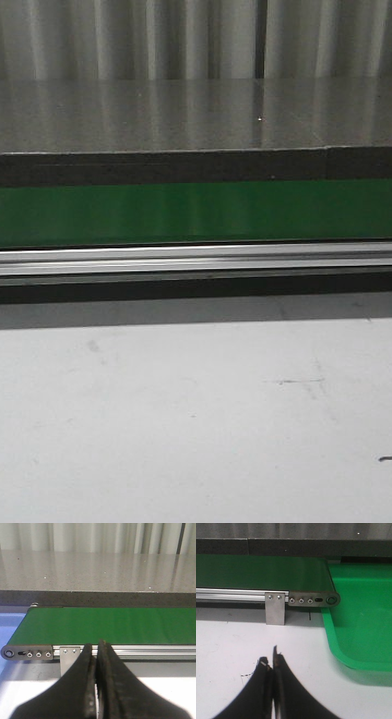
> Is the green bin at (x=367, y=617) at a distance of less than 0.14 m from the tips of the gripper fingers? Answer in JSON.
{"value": false}
